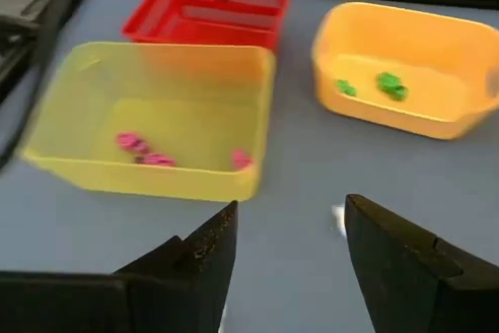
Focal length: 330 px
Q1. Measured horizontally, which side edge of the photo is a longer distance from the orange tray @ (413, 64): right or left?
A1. left

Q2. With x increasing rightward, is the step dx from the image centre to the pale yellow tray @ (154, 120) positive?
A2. no

